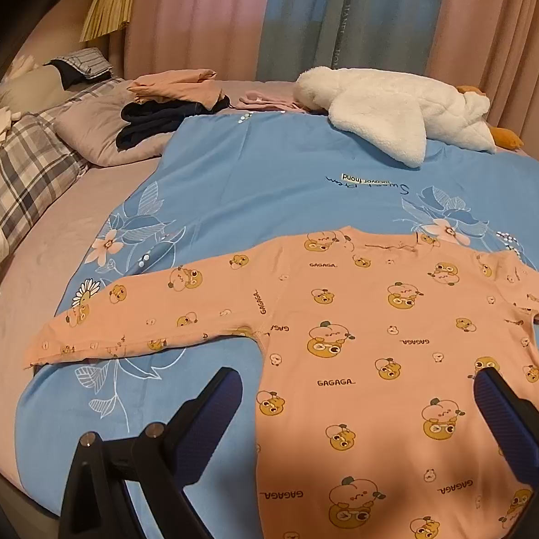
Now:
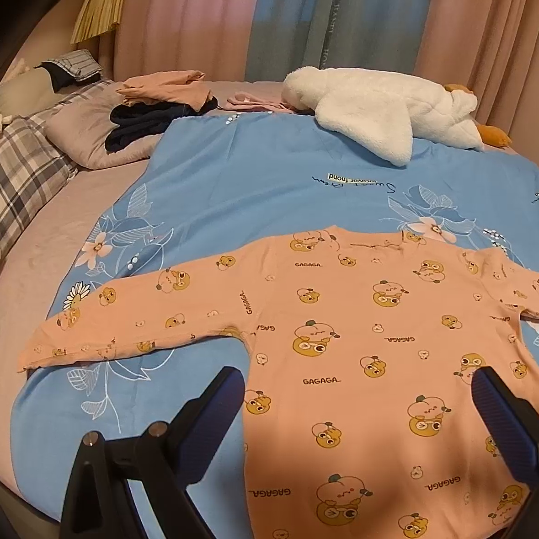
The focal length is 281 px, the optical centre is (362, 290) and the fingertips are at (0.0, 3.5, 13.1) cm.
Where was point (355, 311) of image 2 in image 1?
[370, 313]
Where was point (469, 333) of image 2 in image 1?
[483, 336]
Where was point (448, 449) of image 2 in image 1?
[461, 452]
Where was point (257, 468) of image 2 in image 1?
[268, 470]
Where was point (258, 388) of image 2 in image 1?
[271, 389]
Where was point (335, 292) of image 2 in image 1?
[350, 293]
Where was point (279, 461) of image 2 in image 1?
[291, 463]
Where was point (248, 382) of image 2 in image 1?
[260, 383]
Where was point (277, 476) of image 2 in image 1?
[288, 478]
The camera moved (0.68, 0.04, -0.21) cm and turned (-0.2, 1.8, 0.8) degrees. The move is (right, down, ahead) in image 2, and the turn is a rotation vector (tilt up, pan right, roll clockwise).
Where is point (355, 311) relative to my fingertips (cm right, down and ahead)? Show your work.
Match in image 1: (370, 313)
Lens distortion: small
With the camera's turn undone = (370, 313) rotated by (0.2, -1.8, -0.8) degrees = (361, 312)
Shift in x = 361 - 355 = 6 px, too small to triangulate
Estimated depth: about 32.1 cm
Right of the camera = (x - centre x) * depth / focal length = (355 - 362) * 32.1 / 281 = -0.8 cm
Down from the camera = (y - centre y) * depth / focal length = (311 - 290) * 32.1 / 281 = 2.4 cm
From the fingertips = (right, down, depth) - fingertips = (-0.8, 2.4, 32.1) - (0.0, 3.5, 13.1) = (-0.8, -1.1, 19.0) cm
Is that point where the fingertips would close? no
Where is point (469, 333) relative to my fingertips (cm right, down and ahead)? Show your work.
Match in image 1: (483, 336)
Lens distortion: small
With the camera's turn undone = (483, 336) rotated by (0.2, -1.8, -0.8) degrees = (473, 333)
Shift in x = 473 - 469 = 4 px, too small to triangulate
Estimated depth: about 32.7 cm
Right of the camera: about 13.2 cm
Down from the camera: about 5.3 cm
From the fingertips = (right, down, depth) - fingertips = (13.2, 5.3, 32.7) - (0.0, 3.5, 13.1) = (13.2, 1.8, 19.6) cm
Is that point where the fingertips would close? no
